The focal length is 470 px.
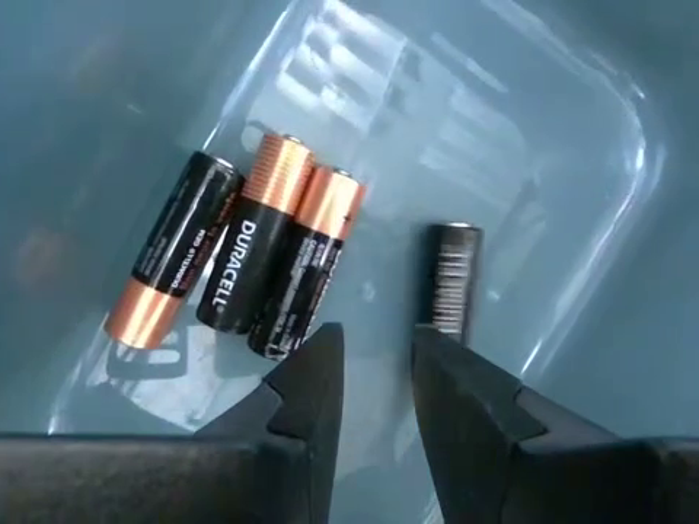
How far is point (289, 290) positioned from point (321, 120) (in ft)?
0.136

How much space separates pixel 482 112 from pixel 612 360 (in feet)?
0.234

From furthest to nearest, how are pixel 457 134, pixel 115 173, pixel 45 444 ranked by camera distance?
pixel 457 134
pixel 115 173
pixel 45 444

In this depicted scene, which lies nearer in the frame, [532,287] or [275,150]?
[275,150]

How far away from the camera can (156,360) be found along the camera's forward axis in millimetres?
112

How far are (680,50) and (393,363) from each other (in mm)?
103

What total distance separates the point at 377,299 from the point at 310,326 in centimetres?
1.9

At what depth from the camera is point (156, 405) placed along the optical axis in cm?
11.4

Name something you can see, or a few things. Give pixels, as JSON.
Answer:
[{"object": "bin floor", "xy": [0, 175]}]

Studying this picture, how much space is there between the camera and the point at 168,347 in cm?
11.2

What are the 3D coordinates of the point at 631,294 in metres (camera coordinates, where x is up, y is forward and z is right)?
(-0.009, 0.126, 0.075)

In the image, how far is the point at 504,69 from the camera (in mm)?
120

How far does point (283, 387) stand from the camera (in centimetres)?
7.2

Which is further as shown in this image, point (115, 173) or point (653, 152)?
point (653, 152)

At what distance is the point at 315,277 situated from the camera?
107 mm

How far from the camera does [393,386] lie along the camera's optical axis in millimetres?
127

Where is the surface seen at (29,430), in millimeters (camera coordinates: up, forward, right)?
(-38, 104, -73)

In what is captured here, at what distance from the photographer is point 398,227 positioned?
0.398 ft
